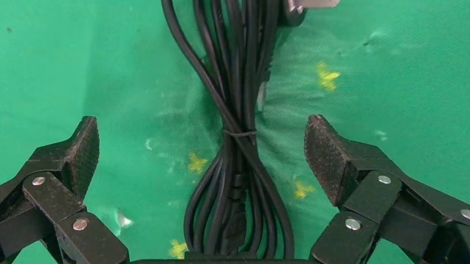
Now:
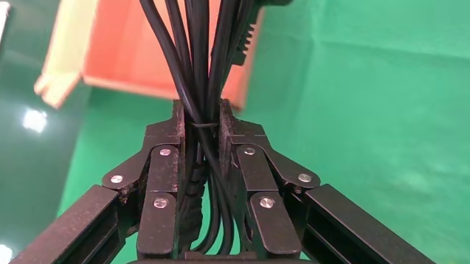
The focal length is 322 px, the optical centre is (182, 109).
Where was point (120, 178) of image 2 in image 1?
on the gripper
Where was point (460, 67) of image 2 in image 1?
out of view
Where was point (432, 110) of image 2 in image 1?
out of view
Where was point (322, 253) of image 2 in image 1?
on the gripper
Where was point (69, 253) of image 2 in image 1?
on the gripper
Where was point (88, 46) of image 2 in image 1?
out of view
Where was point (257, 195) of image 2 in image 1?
on the gripper
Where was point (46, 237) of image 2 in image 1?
on the gripper
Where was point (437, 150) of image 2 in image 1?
out of view
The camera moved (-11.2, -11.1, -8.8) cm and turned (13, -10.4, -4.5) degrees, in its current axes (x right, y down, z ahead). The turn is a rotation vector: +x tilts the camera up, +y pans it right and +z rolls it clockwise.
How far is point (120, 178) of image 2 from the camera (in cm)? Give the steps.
Same point in image 1: it moves with the camera, so can't triangulate
Depth by eye: about 10.8 cm
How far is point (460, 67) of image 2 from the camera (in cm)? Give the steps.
Same point in image 1: out of view, so can't triangulate
Depth by eye: about 26.3 cm
